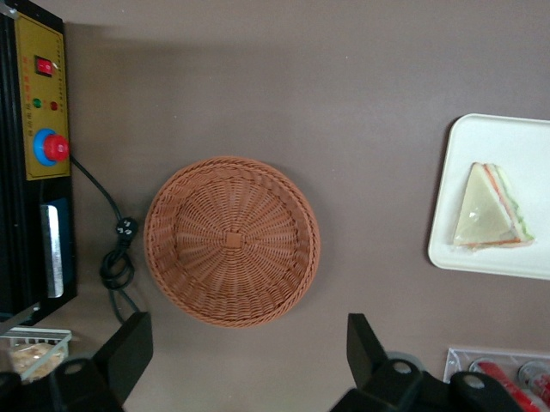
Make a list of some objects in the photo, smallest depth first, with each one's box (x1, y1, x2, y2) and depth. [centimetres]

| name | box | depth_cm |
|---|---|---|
| black yellow control box | [0, 0, 76, 324] | 51.2 |
| white rectangular plate | [428, 114, 550, 279] | 54.7 |
| wrapped sandwich | [453, 162, 534, 249] | 56.0 |
| brown wicker basket | [144, 157, 320, 328] | 58.7 |
| clear plastic container | [443, 348, 550, 412] | 62.2 |
| clear plastic container | [0, 327, 72, 382] | 63.0 |

